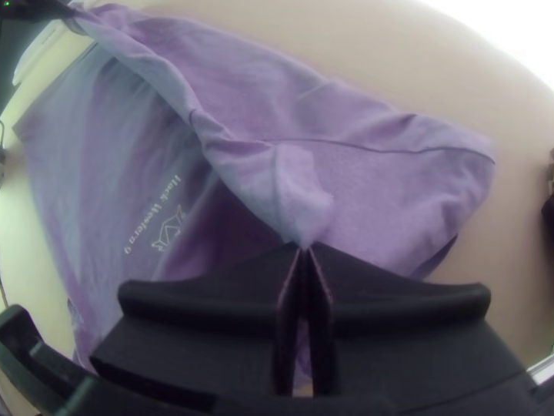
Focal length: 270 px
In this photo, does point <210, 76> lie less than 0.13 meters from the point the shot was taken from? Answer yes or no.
No.
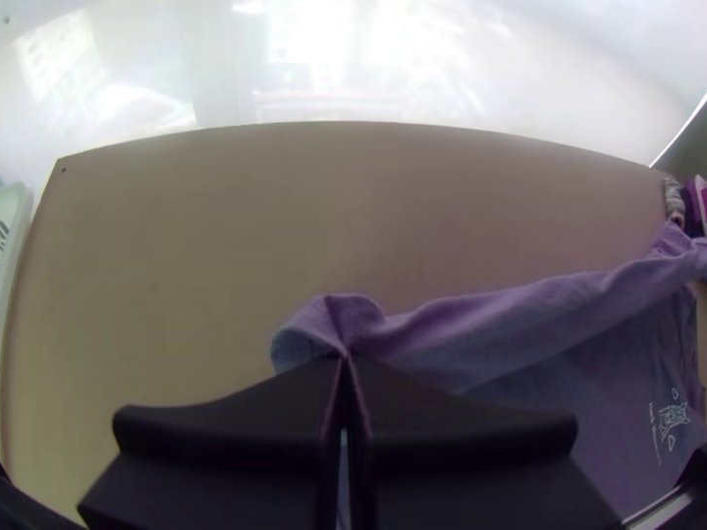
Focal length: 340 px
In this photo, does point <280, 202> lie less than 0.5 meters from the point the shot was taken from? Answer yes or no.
Yes.
